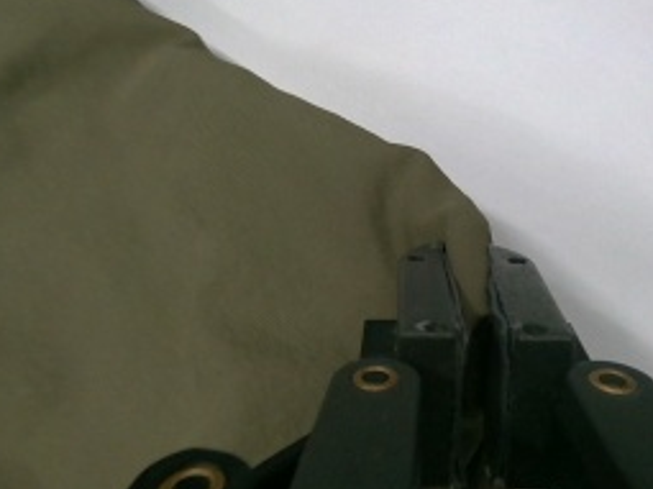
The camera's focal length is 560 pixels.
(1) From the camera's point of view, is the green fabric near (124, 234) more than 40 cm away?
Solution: no
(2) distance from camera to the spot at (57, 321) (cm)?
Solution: 14.4 cm
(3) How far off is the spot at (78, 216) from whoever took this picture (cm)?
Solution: 16.8 cm
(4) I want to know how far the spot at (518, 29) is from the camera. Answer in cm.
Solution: 19.0 cm
